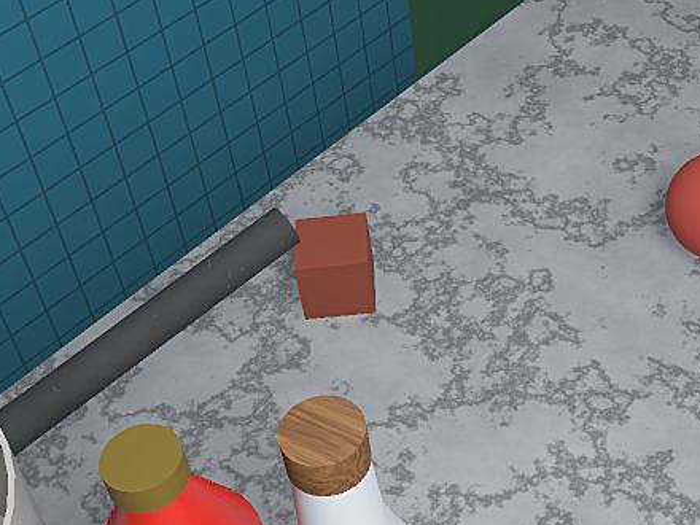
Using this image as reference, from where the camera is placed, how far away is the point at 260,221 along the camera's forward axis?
64.5cm

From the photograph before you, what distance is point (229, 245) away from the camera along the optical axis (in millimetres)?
640

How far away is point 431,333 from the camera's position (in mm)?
770

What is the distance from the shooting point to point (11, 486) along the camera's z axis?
1.918ft

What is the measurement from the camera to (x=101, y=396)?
0.768 metres

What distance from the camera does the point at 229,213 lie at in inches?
55.79

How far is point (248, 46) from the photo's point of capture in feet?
4.344
